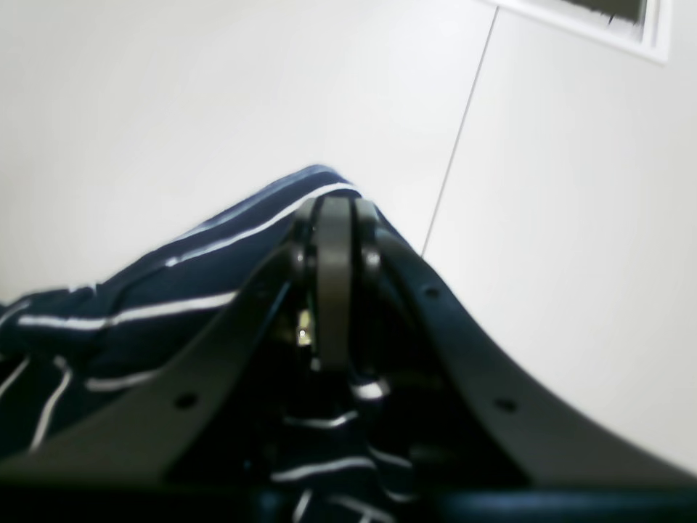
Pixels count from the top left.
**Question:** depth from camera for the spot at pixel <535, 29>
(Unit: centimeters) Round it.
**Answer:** 27cm

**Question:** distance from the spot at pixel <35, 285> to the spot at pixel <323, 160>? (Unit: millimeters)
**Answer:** 156mm

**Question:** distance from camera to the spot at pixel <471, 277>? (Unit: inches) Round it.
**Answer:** 8in

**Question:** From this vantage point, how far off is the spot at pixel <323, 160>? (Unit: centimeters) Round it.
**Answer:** 22cm

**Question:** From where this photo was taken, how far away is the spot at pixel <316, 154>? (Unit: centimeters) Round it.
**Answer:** 22cm

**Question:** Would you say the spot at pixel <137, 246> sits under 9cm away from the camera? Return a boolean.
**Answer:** False

